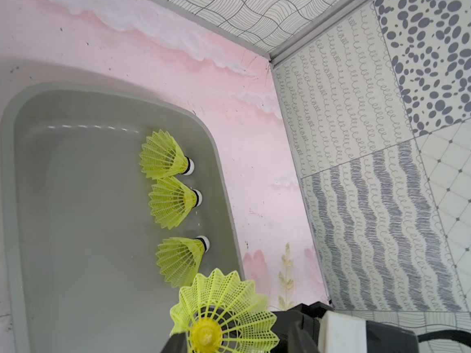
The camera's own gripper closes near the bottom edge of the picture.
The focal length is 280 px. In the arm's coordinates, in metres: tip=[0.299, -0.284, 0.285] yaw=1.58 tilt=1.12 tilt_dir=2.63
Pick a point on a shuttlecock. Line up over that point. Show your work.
Shuttlecock: pixel (226, 321)
Where the gripper would land: (43, 335)
Error right in the picture ≈ 0.055 m
Error up in the picture ≈ 0.009 m
Picture right, in the arm's axes = (cos(yaw), sin(yaw)) = (cos(1.58), sin(1.58)) = (-0.009, 1.000)
Picture up, in the arm's axes = (-sin(yaw), cos(yaw)) = (-1.000, -0.009)
Move = error right * picture right + error up * picture up = 0.055 * (-0.009, 1.000) + 0.009 * (-1.000, -0.009) = (-0.009, 0.055) m
Goal = tip + move = (0.299, -0.284) + (-0.009, 0.055) = (0.290, -0.229) m
Distance to move = sqrt((-0.009)^2 + 0.055^2) = 0.056 m
Lined up before moving (within 0.02 m)? 0.056 >= 0.02, so no
